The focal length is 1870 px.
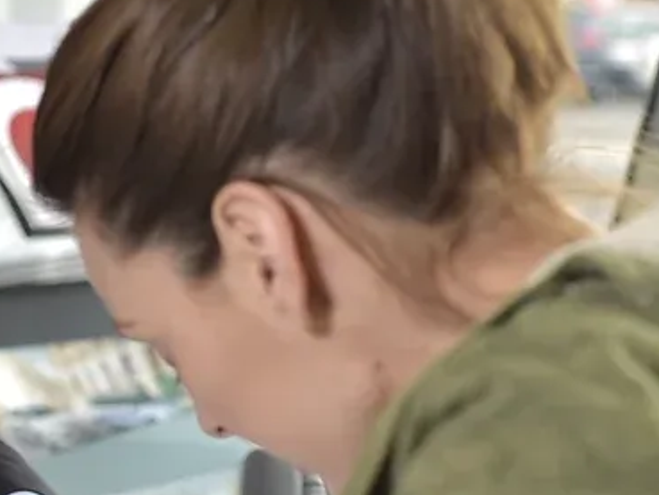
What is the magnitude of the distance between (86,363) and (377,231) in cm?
163

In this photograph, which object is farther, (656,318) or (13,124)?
(13,124)

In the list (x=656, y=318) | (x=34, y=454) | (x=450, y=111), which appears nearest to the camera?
(x=656, y=318)

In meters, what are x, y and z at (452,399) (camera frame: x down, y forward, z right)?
(0.06, 0.69, 0.04)

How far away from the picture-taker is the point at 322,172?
0.83 metres

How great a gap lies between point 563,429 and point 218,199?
235 millimetres

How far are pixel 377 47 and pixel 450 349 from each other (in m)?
0.16

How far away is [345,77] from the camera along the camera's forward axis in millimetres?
812

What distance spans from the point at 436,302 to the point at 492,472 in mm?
223

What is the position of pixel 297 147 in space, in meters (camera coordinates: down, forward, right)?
(-0.04, 0.82, -0.01)

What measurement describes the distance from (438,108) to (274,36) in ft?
0.25

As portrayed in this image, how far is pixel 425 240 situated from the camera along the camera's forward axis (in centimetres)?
85

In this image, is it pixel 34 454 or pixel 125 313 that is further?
pixel 34 454

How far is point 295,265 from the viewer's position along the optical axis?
2.72 ft

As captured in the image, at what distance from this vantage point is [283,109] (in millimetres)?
812

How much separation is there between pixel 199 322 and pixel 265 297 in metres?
0.05

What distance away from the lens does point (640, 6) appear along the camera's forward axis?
3114 mm

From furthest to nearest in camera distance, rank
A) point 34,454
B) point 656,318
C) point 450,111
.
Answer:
point 34,454 > point 450,111 > point 656,318

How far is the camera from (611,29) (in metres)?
3.08

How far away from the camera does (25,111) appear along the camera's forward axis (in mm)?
2400

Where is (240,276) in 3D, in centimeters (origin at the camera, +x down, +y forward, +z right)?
(1, 85, -4)

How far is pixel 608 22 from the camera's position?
10.1 ft

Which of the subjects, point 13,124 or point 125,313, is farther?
point 13,124
